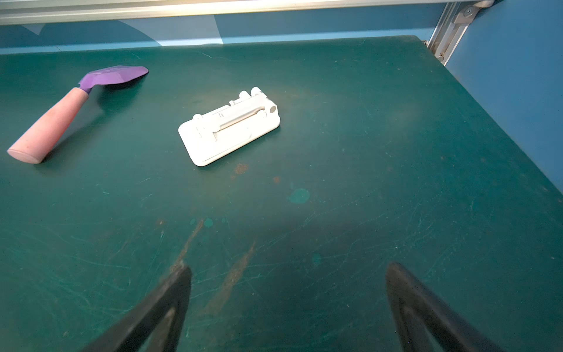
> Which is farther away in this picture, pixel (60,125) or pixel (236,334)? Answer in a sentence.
Of pixel (60,125) and pixel (236,334), the one with the larger depth is pixel (60,125).
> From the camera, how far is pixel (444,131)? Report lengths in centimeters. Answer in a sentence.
Measured from the camera, pixel (444,131) is 22.9 cm away.
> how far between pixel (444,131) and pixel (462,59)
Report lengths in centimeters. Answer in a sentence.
Pixel (444,131) and pixel (462,59) are 24.1 cm apart.
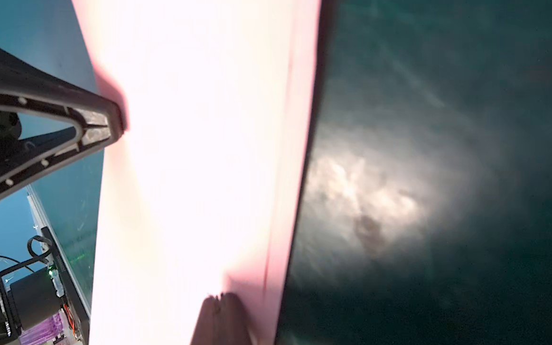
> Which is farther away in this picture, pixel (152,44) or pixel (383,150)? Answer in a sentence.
Of pixel (152,44) and pixel (383,150), the one with the larger depth is pixel (152,44).
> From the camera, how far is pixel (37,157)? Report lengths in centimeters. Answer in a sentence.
Measured from the camera, pixel (37,157) is 10.4 cm away.
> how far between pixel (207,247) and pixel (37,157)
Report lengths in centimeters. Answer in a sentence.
Pixel (207,247) and pixel (37,157) are 7.2 cm apart.
